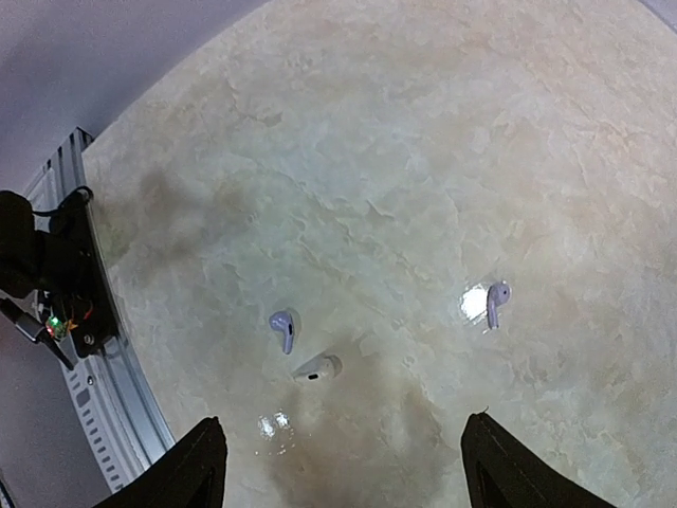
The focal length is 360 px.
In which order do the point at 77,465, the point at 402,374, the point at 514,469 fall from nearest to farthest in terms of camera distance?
the point at 514,469, the point at 402,374, the point at 77,465

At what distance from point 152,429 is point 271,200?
243 mm

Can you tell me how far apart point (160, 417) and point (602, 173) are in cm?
44.5

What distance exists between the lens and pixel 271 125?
320 millimetres

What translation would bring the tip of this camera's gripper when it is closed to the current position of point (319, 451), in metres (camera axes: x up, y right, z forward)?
(-0.099, -0.017, 0.154)

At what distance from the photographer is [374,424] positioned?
24.4cm

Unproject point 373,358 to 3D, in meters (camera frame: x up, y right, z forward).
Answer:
(-0.077, 0.025, 0.255)

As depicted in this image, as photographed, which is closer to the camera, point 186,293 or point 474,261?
point 474,261

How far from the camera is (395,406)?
243 mm

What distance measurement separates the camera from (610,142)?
0.243m

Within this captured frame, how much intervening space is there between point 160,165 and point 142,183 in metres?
0.029

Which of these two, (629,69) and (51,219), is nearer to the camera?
(629,69)

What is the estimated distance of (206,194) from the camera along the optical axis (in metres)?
0.319

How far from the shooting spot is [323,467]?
244mm

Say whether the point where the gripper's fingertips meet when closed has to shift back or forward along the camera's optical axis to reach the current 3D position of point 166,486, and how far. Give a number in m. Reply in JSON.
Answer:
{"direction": "back", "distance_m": 0.035}

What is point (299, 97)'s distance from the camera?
31.9 cm

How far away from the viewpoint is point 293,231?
0.291 m

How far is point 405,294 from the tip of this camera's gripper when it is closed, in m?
0.174

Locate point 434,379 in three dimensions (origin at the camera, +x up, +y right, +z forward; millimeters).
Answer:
(-90, 67, 242)

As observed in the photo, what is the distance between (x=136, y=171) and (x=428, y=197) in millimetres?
308

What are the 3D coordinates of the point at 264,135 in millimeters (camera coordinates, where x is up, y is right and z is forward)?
(108, -70, 318)

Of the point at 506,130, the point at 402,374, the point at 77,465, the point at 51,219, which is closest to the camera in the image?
the point at 402,374

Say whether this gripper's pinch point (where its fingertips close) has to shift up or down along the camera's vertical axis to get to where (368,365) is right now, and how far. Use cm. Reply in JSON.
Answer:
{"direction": "down", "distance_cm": 3.0}

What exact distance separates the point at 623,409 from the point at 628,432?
0.022 m

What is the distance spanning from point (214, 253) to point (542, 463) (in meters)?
0.291

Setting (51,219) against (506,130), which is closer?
(506,130)

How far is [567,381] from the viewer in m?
0.217
